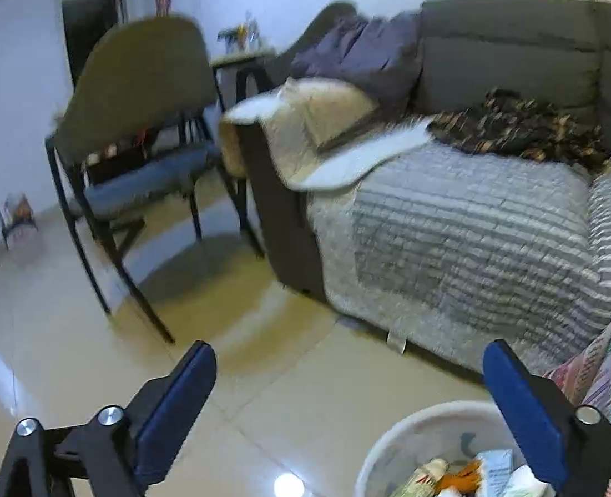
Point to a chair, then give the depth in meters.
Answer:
(140, 111), 0.694 meters

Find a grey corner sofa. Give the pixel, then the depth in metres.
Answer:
[517,49], 0.667 metres

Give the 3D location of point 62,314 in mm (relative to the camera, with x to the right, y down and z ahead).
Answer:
(-1023, 262, 1145)

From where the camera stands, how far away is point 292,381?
712 millimetres

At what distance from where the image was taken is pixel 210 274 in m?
1.158

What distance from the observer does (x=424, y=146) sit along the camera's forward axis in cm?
66.5

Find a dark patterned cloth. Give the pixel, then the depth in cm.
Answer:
(517, 127), 58.2 cm

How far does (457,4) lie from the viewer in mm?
788

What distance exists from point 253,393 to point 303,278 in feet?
1.051

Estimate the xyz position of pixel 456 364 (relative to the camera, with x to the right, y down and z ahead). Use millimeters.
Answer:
(286, 225, 587)

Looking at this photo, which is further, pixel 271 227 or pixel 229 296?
pixel 229 296

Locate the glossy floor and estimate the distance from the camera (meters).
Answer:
(240, 443), 0.600 meters

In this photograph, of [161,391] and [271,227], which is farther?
[271,227]

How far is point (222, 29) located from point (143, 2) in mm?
1439

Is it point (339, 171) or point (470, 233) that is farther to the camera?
point (339, 171)

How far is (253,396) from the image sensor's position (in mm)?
698

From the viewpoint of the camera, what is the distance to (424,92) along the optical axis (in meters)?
0.860

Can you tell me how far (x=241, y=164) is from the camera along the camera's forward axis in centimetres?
81.4

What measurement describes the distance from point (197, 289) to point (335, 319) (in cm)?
49.8

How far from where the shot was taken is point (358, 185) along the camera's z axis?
600 mm

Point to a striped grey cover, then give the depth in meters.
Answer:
[463,223], 0.465 meters

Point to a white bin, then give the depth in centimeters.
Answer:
(384, 443), 25.7 centimeters

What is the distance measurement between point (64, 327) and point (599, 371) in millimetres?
1523
